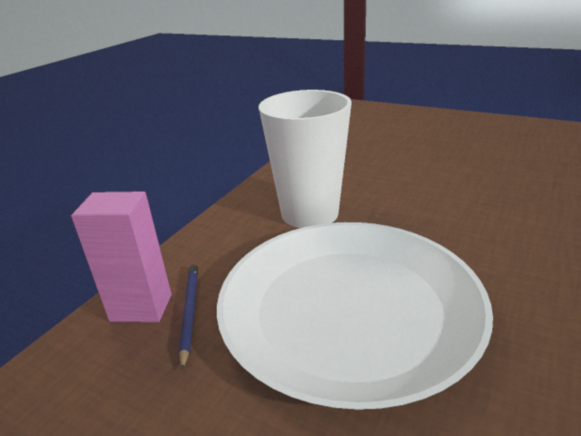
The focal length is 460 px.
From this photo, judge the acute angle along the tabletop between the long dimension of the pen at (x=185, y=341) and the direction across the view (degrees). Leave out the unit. 84
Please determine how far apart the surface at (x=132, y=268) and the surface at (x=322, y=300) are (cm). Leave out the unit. 13
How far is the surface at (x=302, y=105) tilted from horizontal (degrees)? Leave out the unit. 84
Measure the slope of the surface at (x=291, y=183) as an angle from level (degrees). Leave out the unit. 84
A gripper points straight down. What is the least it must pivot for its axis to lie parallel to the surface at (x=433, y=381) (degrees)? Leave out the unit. 56
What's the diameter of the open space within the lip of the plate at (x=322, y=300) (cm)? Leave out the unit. 17
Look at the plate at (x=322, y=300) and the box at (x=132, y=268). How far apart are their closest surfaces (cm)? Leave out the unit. 4
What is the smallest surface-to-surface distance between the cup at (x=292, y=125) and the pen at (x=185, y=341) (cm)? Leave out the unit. 9
